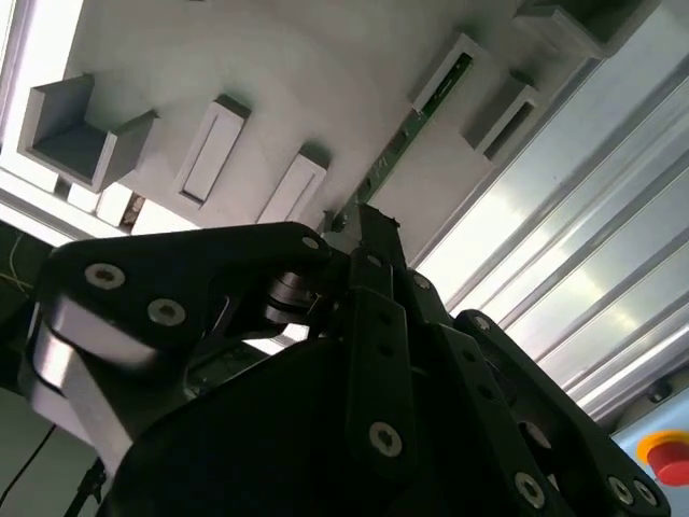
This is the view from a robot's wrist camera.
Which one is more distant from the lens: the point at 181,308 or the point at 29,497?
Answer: It would be the point at 29,497.
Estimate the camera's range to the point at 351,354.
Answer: Close to 3.2 inches.
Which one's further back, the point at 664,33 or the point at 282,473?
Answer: The point at 664,33 is more distant.
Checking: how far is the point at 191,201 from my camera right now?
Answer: Depth: 9.0 inches.
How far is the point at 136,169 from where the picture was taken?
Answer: I'd say 9.2 inches.
